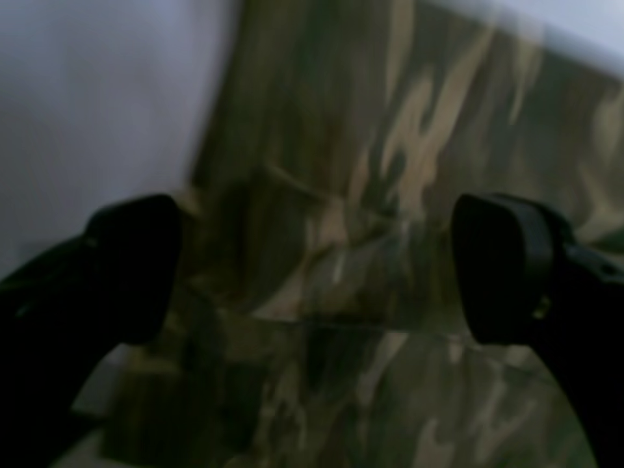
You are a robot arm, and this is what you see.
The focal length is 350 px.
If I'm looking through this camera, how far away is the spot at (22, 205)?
0.138 m
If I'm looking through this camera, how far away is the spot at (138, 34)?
0.137 m
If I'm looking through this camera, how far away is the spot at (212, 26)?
0.142 m
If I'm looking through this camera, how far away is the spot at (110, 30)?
0.135 m
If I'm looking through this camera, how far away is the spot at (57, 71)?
0.135 m
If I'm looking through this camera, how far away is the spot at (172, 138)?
0.144 m
